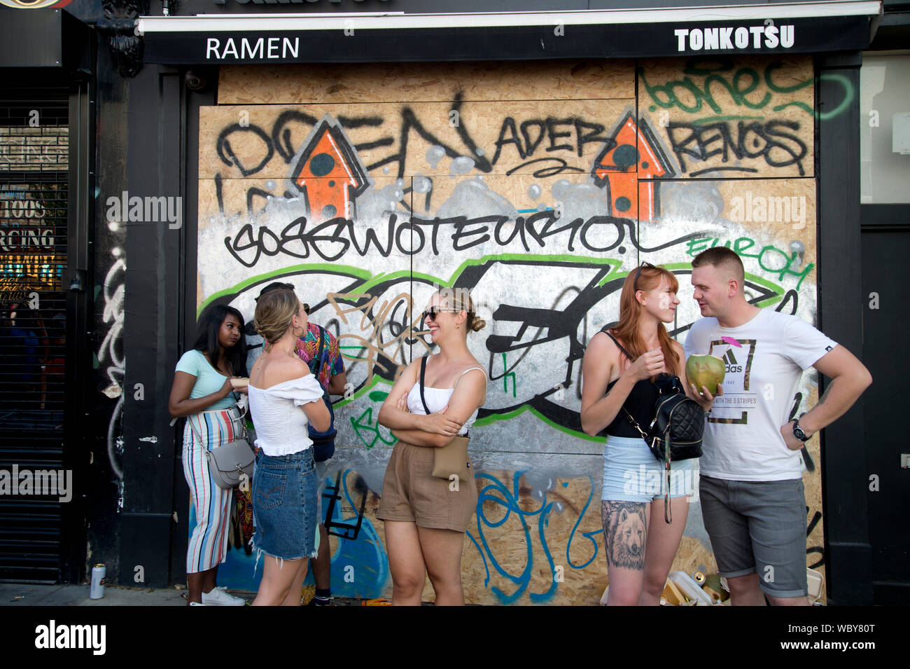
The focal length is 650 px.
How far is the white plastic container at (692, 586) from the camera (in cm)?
409.8
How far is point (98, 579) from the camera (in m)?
4.56
